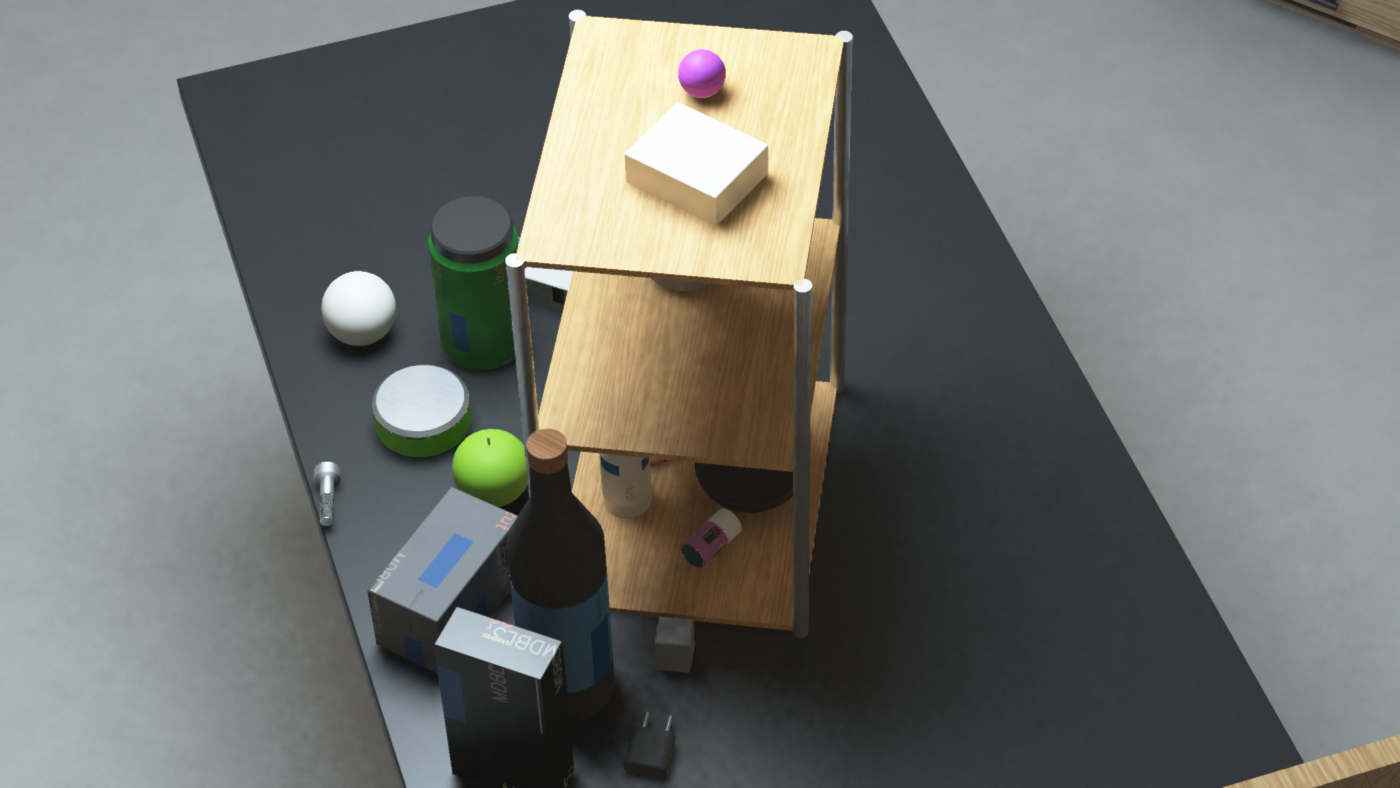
Which of the two, the bottle @ (563, 575) or the spot at pixel (154, 411), is further from the camera? The spot at pixel (154, 411)
Where along the depth axis is the ball @ (701, 73), counting from the camera in meters? Roughly is fine. Approx. 2.3 m
Compute the norm of the vector from the battery @ (711, 538) to the ball @ (701, 73). Report lengths in meters. Roughly is fine. Approx. 0.4 m
Depth reading at the battery @ (711, 538) in meters? Roughly is fine. Approx. 2.5 m
Tell me if the box @ (442, 575) is farther away than the spot at pixel (1251, 552). Nope
Give me the range from the camera to the spot at pixel (551, 464). Report lengths in meters. Roughly is fine. Approx. 2.2 m
Let me know the depth of the spot at pixel (575, 478). Report lengths in meters. Roughly is fine. Approx. 2.6 m
I'd like the distance from the camera to the spot at pixel (878, 65). Report lengths in meters. Roughly is fine. Approx. 3.0 m
